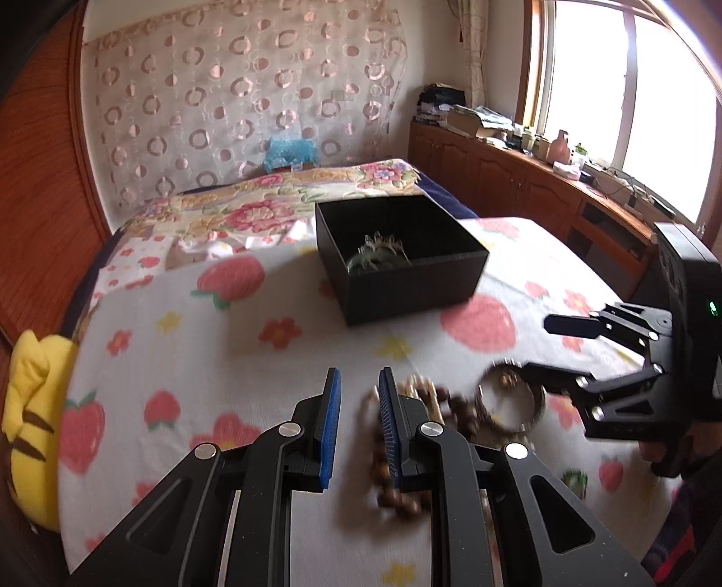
From the camera's point of view, which is nearer: the silver hair comb near (384, 246) or the floral cover near (253, 211)? Reply in plain English.
Answer: Of the silver hair comb near (384, 246) and the floral cover near (253, 211), the one in front from the camera's view is the silver hair comb.
what depth is the black open box near (397, 267) at
Roughly is fine. Reply in plain English.
Answer: The estimated depth of the black open box near (397, 267) from the camera is 19 cm.
If you stretched a string from the silver hair comb near (384, 246) straight to the black open box near (397, 267), how long would it be? Roughly is fine. Reply in plain English.
Answer: The silver hair comb near (384, 246) and the black open box near (397, 267) sit about 10 cm from each other.
